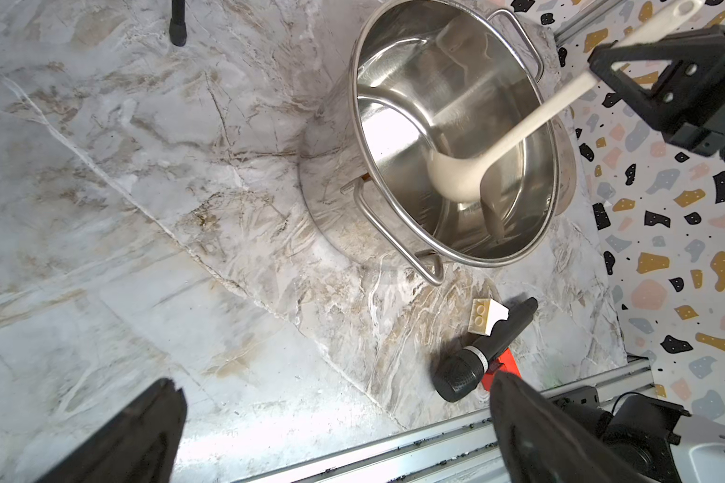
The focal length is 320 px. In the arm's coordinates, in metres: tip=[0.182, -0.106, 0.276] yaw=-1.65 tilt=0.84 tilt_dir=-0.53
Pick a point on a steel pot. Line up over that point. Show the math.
Steel pot: pixel (435, 87)
Spot straight below the gripper: (226, 330)
Gap right in the image ≈ 0.254 m
Gap up in the image ≈ 0.307 m
Image right, in the arm's axes = (cos(yaw), sin(yaw)) = (cos(-1.65), sin(-1.65)) = (-0.079, -0.997)
Image up, in the arm's axes = (-sin(yaw), cos(yaw)) = (0.997, -0.079)
Move = gap right · image right + gap up · image up = 0.254 · (-0.079, -0.997) + 0.307 · (0.997, -0.079) = (0.286, -0.277) m
Target = tip + move = (0.182, -0.106) + (0.286, -0.277) = (0.468, -0.383) m
Distance to move = √(0.286² + (-0.277)²) = 0.398 m
Lined up before the move (within 0.02 m)? 0.398 ≥ 0.02, so no
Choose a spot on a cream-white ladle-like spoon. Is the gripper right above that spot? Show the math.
Cream-white ladle-like spoon: pixel (457, 175)
Spot straight below the gripper: (226, 330)
Gap right in the image ≈ 0.258 m
Gap up in the image ≈ 0.174 m
Image right, in the arm's axes = (cos(yaw), sin(yaw)) = (cos(-1.65), sin(-1.65)) = (-0.079, -0.997)
Image up, in the arm's axes = (-sin(yaw), cos(yaw)) = (0.997, -0.079)
Move = gap right · image right + gap up · image up = 0.258 · (-0.079, -0.997) + 0.174 · (0.997, -0.079) = (0.153, -0.271) m
Target = tip + move = (0.182, -0.106) + (0.153, -0.271) = (0.335, -0.377) m
Distance to move = √(0.153² + (-0.271)²) = 0.311 m
Lined up (within 0.02 m)? 0.311 ≥ 0.02, so no
